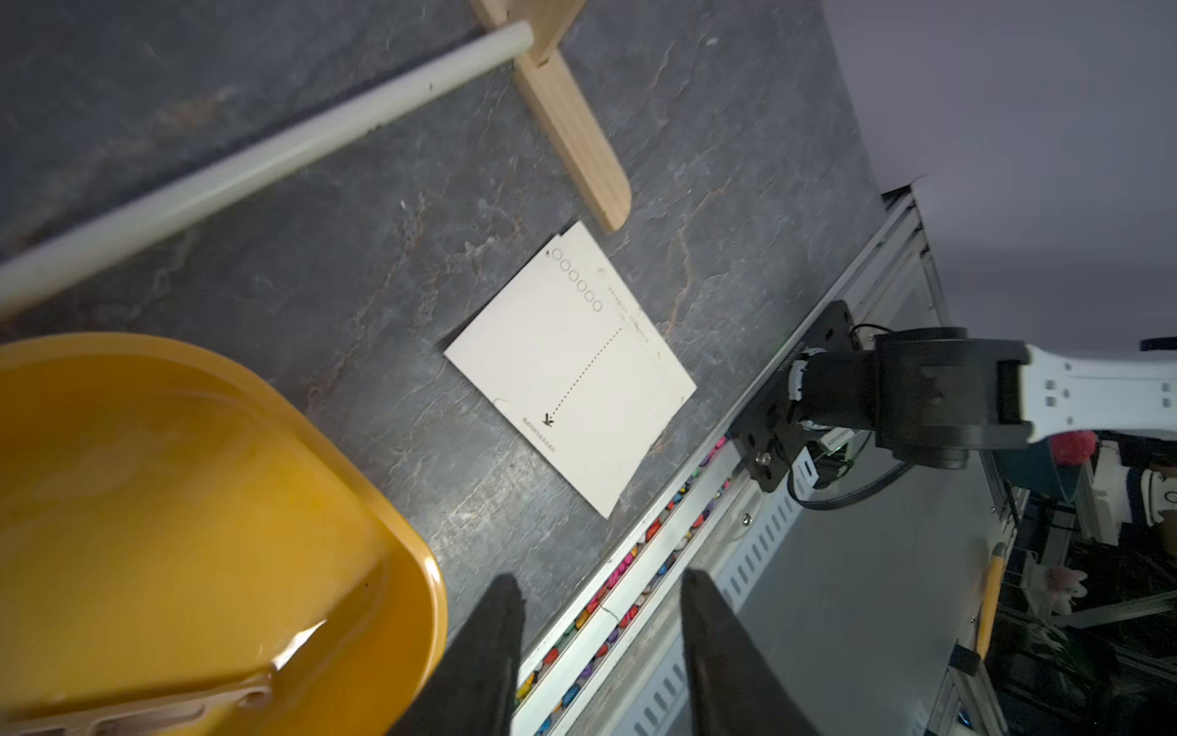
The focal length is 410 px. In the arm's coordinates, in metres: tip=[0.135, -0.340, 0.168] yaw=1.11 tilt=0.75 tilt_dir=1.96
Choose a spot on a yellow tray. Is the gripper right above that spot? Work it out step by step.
Yellow tray: at (160, 479)
Spot straight below the gripper: (446, 481)
Gap right in the image ≈ -0.110 m
Gap up in the image ≈ 0.012 m
Image right, in the arm's axes = (cos(yaw), sin(yaw)) = (cos(1.11), sin(1.11)) = (0.445, 0.896)
Image up, in the arm's axes = (-sin(yaw), cos(yaw)) = (-0.896, 0.445)
Move = gap right × image right + gap up × image up = -0.110 × (0.445, 0.896) + 0.012 × (-0.896, 0.445) = (-0.060, -0.093) m
New position = tip + move = (0.135, -0.340) + (-0.060, -0.093) = (0.075, -0.433) m
Length of the move = √((-0.060)² + (-0.093)²) = 0.111 m
Lined up (within 0.02 m)? 0.111 ≥ 0.02, so no
